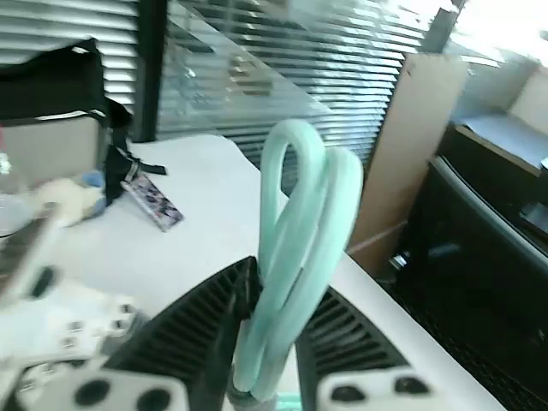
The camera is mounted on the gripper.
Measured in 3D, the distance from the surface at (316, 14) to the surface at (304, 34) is 5 cm.
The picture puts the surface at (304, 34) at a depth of 89 cm.
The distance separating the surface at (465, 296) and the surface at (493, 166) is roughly 85 cm.
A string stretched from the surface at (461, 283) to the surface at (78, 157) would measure 61 cm.
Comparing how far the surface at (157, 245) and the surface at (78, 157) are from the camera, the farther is the surface at (157, 245).
